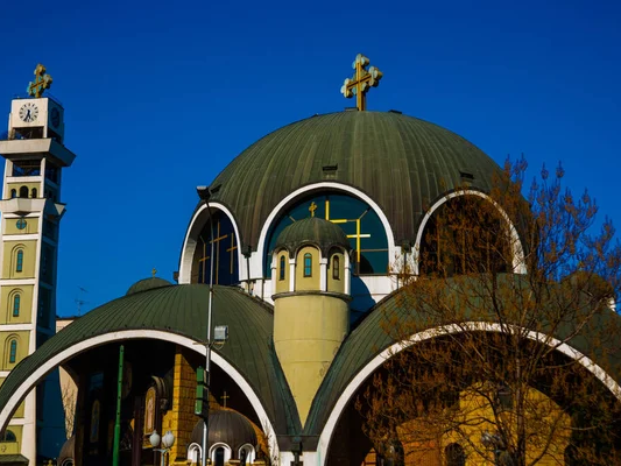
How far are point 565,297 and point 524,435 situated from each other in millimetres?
2784

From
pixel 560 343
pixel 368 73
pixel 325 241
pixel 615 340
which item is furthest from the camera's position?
pixel 368 73

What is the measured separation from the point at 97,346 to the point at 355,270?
7.69 meters

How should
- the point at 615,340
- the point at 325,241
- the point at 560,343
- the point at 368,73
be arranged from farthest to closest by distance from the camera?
the point at 368,73 → the point at 325,241 → the point at 615,340 → the point at 560,343

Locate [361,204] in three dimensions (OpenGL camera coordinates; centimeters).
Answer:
(153, 85, -3003)

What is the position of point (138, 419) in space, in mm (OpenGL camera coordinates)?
(-4759, -5161, -27652)

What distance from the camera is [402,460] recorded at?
25793 millimetres

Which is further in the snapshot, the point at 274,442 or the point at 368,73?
the point at 368,73

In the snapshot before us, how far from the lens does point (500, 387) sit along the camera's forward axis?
60.9 feet

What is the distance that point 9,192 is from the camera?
4292 cm

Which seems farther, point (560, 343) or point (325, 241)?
point (325, 241)

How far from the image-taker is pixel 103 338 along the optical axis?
26.6 metres

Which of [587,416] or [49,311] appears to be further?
[49,311]

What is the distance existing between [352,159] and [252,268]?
14.9 feet

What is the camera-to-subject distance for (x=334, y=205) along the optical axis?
1189 inches

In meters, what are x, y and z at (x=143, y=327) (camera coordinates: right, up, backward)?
(-4.37, -2.49, -26.30)

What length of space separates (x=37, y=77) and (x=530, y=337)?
32.5 m

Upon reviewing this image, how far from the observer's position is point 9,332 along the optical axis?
133ft

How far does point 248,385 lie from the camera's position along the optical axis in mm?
25063

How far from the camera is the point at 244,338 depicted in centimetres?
2658

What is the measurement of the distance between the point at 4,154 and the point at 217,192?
1492cm

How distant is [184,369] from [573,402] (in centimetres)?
1172

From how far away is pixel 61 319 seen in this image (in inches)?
2474
